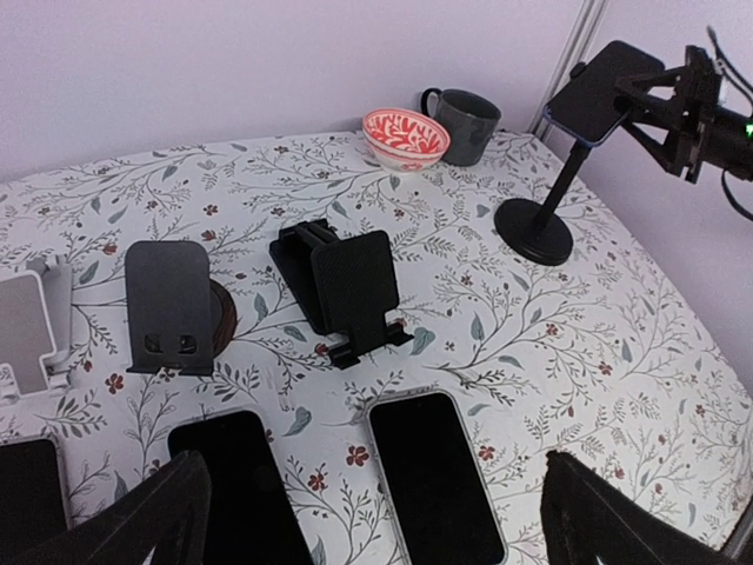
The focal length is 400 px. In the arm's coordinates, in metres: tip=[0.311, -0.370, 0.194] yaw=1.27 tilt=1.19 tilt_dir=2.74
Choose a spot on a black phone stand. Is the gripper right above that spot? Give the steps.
Black phone stand: at (341, 281)
Going straight down, the gripper lands at: (310, 535)
Error right in the picture ≈ 0.005 m
Error up in the picture ≈ 0.176 m
Picture right, in the arm's axes = (cos(yaw), sin(yaw)) = (cos(1.27), sin(1.27)) = (0.296, 0.955)
Picture up, in the arm's axes = (-sin(yaw), cos(yaw)) = (-0.955, 0.296)
Move = error right · picture right + error up · picture up = 0.005 · (0.296, 0.955) + 0.176 · (-0.955, 0.296) = (-0.167, 0.057) m
New position = tip + move = (0.311, -0.370) + (-0.167, 0.057) = (0.144, -0.313) m
Distance to move = √((-0.167)² + 0.057²) = 0.176 m
Lined up (within 0.02 m)? 0.176 ≥ 0.02, so no
